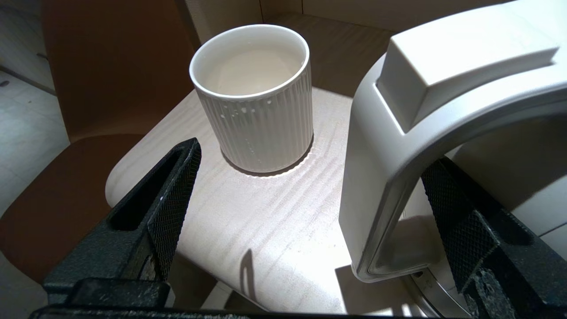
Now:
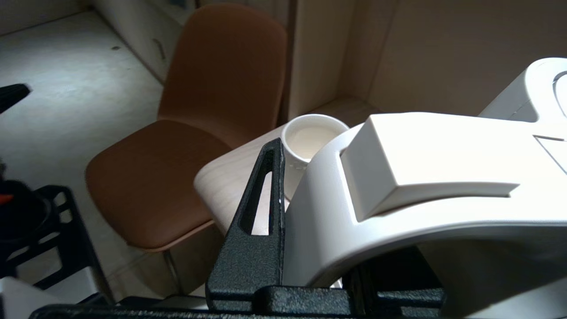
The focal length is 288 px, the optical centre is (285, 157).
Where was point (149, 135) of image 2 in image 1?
[64, 164]
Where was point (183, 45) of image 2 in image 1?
[47, 33]
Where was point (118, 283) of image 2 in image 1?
out of view
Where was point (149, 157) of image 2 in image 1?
[73, 190]
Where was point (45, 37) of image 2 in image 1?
out of view
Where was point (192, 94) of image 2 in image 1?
[93, 94]
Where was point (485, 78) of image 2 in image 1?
out of view
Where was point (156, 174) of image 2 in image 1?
[88, 206]
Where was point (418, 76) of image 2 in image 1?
out of view
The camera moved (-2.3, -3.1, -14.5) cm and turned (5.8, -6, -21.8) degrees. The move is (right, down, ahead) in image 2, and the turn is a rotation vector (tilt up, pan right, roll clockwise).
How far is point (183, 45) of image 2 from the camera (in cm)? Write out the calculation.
Match in image 1: (47, 33)
Lens distortion: small
Without the rotation = (47, 33) rotated by (-5.8, 6, 21.8) degrees = (152, 8)
Shift in y = 8 − 45 = -37 px
Pixels from centre = 8 − 157 = -149 px
Depth = (focal length × move down − pixels from centre × move ahead) ÷ shift = (288 × (-3.1) − (-149) × (-14.5)) ÷ (-37) = (-892.8 − 2160.5) ÷ (-37) = -3053.3 ÷ (-37) = 82.5 cm
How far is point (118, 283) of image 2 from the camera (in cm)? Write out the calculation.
Match in image 1: out of view, so can't triangulate
Depth ≈ 102.7 cm
